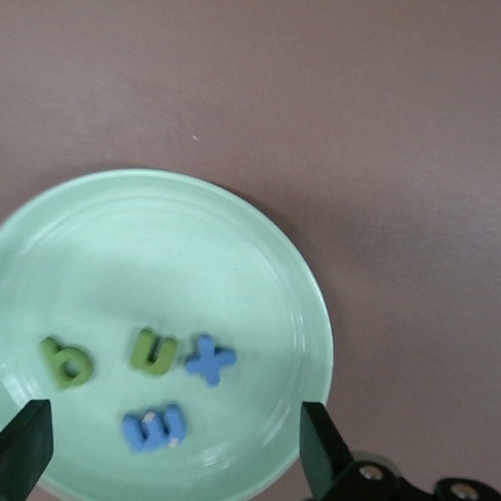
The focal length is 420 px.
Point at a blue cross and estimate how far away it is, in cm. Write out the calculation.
Location: (210, 361)
Edges: (201, 377), (218, 346)
Apparent size = √((218 - 201)² + (377 - 346)²) = 35 px
True size ≈ 2.2 cm
Distance = focal length · true size / apparent size = 420 · 2.2 / 35 = 26.4 cm
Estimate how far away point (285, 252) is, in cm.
20.9
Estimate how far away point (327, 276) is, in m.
0.234
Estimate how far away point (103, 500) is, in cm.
24.7
